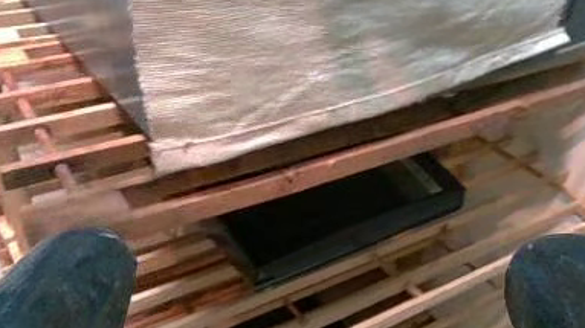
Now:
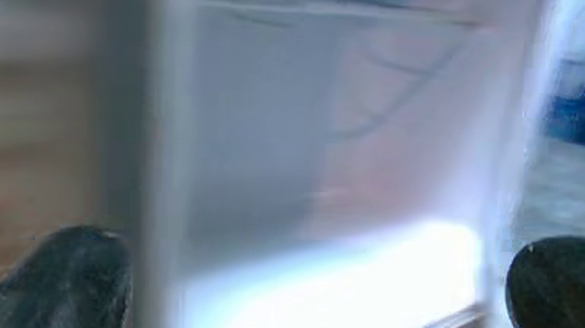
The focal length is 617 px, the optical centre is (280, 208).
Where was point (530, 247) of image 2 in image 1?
on the gripper
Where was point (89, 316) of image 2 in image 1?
on the gripper
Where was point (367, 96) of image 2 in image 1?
out of view
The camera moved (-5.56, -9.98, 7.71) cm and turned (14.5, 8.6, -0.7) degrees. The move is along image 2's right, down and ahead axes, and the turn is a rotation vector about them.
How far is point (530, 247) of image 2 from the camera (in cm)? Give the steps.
Match in image 1: it moves with the camera, so can't triangulate
Estimated depth ~ 9.7 cm
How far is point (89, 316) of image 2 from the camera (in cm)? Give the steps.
Match in image 1: it moves with the camera, so can't triangulate
Estimated depth ~ 8.2 cm
